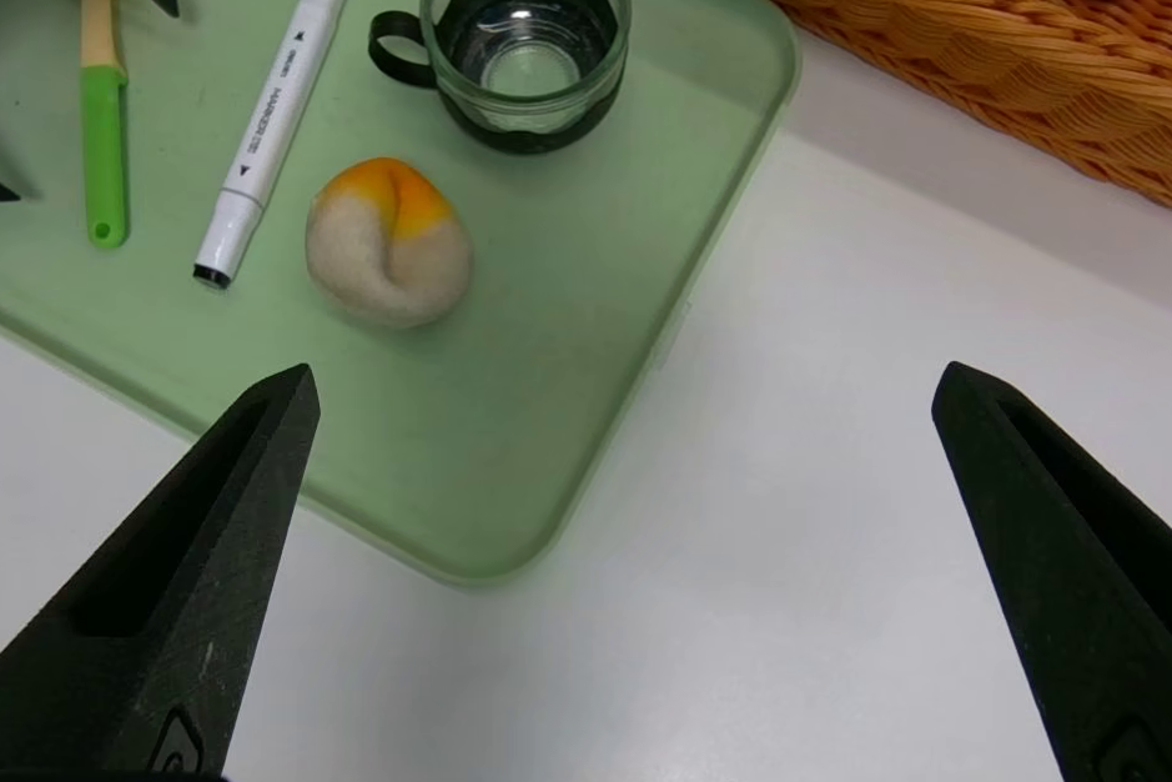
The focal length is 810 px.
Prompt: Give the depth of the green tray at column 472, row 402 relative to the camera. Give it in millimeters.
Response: 317 mm

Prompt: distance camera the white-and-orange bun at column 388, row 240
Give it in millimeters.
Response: 289 mm

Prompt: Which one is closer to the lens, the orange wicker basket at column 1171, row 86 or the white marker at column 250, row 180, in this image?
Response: The orange wicker basket

